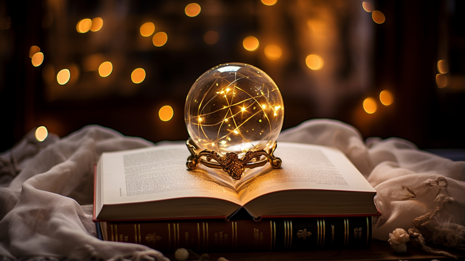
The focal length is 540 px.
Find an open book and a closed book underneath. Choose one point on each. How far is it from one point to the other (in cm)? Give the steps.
Open book: pixel (228, 195), depth ≈ 55.2 cm
Closed book underneath: pixel (243, 233), depth ≈ 54.8 cm
Offset across the image ≈ 4.1 cm
Depth offset = 55.2 - 54.8 = 0.4 cm
Total distance = √(offset across the image² + depth offset²) = √(4.1² + 0.4²) = 4.1 cm
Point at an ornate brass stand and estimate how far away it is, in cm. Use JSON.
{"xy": [231, 160], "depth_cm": 60.5}
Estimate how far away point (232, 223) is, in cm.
54.6
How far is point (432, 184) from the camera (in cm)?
57.7
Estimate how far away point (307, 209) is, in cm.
54.9
